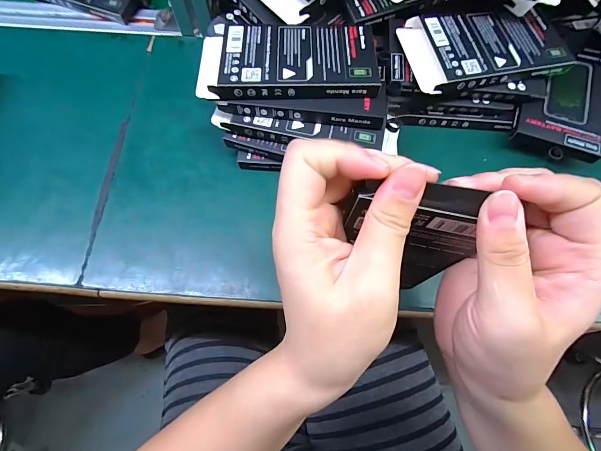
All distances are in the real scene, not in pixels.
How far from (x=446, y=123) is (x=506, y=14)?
0.377 ft

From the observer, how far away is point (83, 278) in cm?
27.3

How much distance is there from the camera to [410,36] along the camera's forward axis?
300mm

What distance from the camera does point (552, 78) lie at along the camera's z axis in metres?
0.317

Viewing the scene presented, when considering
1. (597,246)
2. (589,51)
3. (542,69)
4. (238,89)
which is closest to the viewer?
(597,246)

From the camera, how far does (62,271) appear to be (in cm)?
27.5

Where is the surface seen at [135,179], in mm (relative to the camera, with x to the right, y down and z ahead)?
(-158, -44, 307)

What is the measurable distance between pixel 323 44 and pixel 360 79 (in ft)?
0.167

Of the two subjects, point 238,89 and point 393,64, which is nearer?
point 238,89

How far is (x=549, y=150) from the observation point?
0.299 metres

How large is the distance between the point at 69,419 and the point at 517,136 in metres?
1.139

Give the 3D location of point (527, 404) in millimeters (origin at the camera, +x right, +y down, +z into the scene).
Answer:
(117, 93, 165)

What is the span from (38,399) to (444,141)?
111.7 cm

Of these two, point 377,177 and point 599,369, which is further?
point 599,369

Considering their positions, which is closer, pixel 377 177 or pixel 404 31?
pixel 377 177

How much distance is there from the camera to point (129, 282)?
0.271 metres

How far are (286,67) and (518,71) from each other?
0.216 metres

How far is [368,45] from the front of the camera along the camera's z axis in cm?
28.0

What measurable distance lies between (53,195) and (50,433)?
2.847ft

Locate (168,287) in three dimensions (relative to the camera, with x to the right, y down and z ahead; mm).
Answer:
(-112, 53, 272)

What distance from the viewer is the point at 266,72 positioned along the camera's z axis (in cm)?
26.5

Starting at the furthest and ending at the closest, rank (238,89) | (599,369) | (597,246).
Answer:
(599,369), (238,89), (597,246)

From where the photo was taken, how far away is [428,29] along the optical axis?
29.7cm
